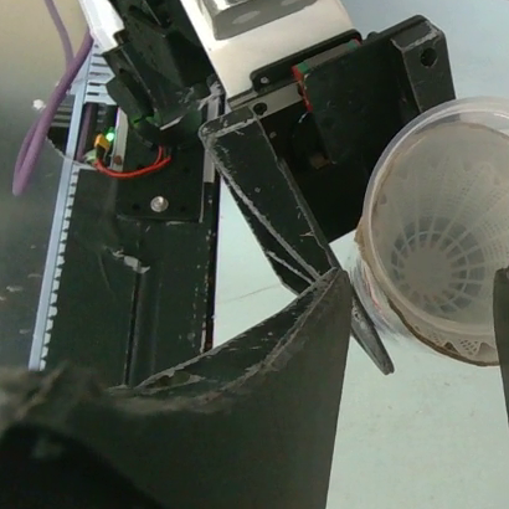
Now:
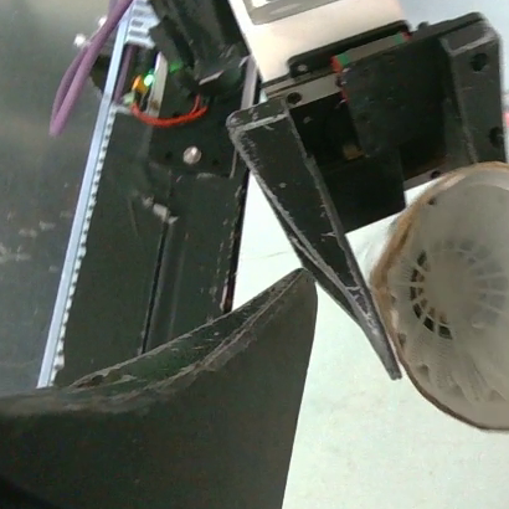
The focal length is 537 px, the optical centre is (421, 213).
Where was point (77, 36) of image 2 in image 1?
[35, 101]
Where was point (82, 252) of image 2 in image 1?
[53, 312]
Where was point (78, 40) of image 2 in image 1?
[37, 104]
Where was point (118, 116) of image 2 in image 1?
[82, 173]
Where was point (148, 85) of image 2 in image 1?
[110, 141]
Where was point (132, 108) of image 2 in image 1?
[95, 165]
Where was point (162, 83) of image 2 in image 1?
[123, 139]
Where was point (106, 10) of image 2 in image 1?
[62, 71]
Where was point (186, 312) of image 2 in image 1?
[165, 360]
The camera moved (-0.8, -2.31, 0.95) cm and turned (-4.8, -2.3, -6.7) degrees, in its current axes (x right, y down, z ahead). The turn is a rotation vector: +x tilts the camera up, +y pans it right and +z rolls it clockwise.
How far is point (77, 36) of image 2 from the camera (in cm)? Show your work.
Same point in image 1: (35, 101)
Lens distortion: too large to triangulate
Depth by eye ≈ 48.4 cm
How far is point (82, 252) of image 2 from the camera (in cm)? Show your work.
Same point in image 1: (53, 312)
Lens distortion: too large to triangulate
Depth by eye ≈ 44.3 cm
